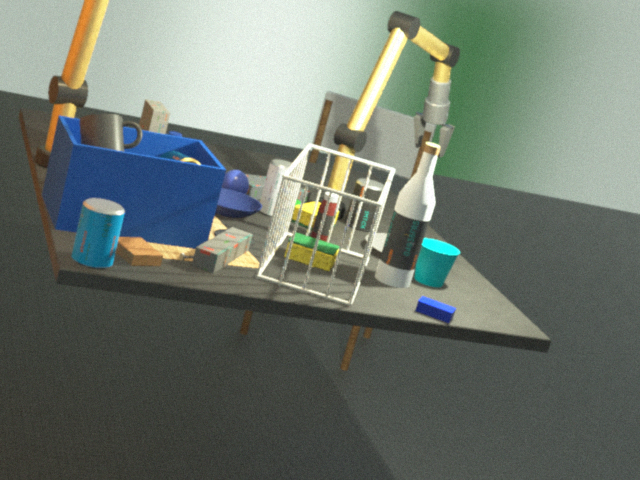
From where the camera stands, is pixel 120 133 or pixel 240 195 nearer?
pixel 120 133

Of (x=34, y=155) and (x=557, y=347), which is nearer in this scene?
(x=34, y=155)

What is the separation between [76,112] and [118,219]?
473.4cm

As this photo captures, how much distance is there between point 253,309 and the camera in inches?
87.85

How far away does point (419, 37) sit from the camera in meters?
2.899

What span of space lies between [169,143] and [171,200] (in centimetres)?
20.3

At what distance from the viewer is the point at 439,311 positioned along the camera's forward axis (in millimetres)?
2376

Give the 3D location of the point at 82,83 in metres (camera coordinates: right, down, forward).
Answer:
(-0.514, -0.339, 2.620)

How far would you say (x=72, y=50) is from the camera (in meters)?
2.564

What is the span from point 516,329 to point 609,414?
219.5cm

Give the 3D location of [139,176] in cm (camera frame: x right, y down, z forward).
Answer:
(-34.3, -12.1, 229.7)

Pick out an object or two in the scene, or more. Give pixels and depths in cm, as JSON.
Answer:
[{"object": "mug", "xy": [106, 131], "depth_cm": 229.8}, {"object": "ball", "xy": [236, 181], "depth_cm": 276.9}]

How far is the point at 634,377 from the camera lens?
4.962 m

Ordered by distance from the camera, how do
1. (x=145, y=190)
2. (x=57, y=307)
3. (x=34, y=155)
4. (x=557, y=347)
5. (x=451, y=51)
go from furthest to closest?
1. (x=557, y=347)
2. (x=57, y=307)
3. (x=451, y=51)
4. (x=34, y=155)
5. (x=145, y=190)

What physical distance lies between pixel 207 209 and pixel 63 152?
0.296 meters

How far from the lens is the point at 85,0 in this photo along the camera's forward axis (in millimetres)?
2517

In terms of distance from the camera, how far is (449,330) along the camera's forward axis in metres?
2.369

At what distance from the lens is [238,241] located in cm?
238.1
